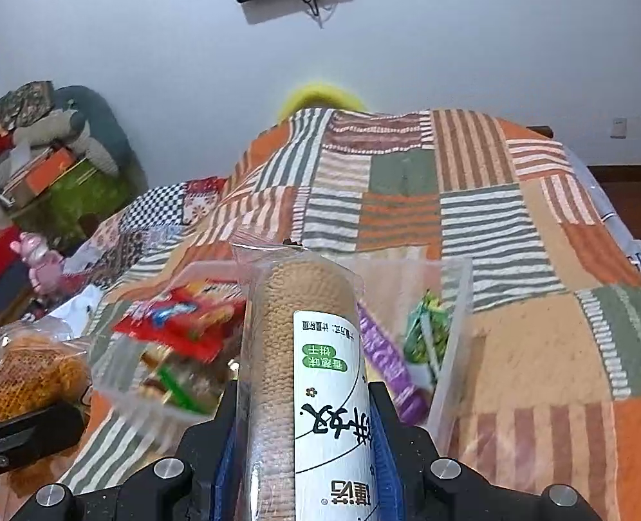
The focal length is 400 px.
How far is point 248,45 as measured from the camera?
1369mm

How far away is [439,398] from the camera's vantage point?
0.560 feet

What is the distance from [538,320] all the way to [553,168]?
349 mm

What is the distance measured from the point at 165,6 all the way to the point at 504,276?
1597 millimetres

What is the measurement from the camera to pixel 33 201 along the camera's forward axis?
4.350 ft

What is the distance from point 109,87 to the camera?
4.970 feet

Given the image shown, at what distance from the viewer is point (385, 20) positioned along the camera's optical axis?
124.5cm

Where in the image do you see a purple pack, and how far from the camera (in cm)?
[385, 354], 25.0 cm

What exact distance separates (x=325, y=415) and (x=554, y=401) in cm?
19.2

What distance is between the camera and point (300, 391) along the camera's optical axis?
0.097 metres

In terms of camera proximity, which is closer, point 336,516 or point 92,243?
point 336,516

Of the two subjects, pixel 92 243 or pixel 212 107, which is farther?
pixel 212 107

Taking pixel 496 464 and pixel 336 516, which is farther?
pixel 496 464

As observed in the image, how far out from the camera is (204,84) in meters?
1.483

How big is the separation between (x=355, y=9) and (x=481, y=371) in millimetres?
1395

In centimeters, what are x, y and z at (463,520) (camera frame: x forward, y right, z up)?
(5.9, 2.7, -4.7)

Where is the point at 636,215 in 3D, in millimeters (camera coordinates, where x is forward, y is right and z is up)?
(1207, 1256, 213)

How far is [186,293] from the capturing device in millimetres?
287
